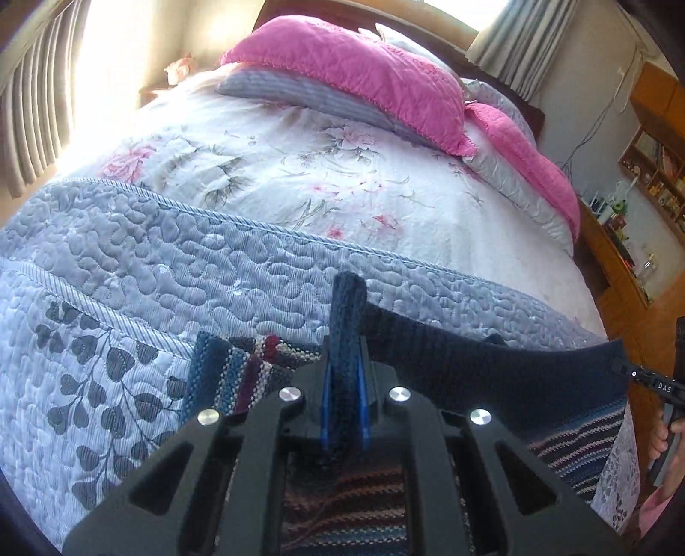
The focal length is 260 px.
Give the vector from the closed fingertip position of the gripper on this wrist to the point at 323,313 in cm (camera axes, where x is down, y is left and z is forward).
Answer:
(-0.4, 2.0, 12.8)

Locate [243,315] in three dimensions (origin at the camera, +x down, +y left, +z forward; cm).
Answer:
(3.2, 9.3, 23.3)

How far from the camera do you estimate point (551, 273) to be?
0.559 m

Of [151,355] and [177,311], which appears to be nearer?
[151,355]

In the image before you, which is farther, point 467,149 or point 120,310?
point 467,149

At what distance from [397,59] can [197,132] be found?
52.7cm

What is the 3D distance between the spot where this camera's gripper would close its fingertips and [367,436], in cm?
6.5

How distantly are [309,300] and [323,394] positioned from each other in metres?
0.181

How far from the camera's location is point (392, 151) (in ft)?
1.668

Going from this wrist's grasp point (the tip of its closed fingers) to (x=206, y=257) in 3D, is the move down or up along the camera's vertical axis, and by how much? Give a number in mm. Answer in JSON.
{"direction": "up", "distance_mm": 60}

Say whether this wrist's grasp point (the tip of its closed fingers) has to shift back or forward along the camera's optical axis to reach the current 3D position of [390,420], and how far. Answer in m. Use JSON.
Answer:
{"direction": "back", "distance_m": 0.057}

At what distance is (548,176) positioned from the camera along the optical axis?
0.636 m

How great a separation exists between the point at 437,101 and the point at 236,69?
51.5 cm

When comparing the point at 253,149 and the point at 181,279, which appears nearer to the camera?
the point at 181,279

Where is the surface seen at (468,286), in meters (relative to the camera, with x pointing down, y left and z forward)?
(0.007, -0.175, 0.342)

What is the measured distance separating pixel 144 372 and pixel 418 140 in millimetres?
717

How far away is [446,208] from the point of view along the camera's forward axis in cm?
42.6

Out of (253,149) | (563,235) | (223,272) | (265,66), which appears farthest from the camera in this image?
(563,235)

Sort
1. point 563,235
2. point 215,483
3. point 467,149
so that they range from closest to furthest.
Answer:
1. point 215,483
2. point 467,149
3. point 563,235

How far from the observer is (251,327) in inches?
9.05

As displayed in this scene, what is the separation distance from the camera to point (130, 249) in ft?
0.668

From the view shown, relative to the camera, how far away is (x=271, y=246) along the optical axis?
274mm

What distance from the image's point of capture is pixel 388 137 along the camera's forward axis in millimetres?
554

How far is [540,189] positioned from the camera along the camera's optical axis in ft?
2.191

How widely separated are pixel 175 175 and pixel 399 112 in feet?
1.740

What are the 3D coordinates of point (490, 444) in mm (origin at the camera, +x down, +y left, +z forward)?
(44, -40, 53)

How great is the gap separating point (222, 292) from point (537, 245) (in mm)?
790
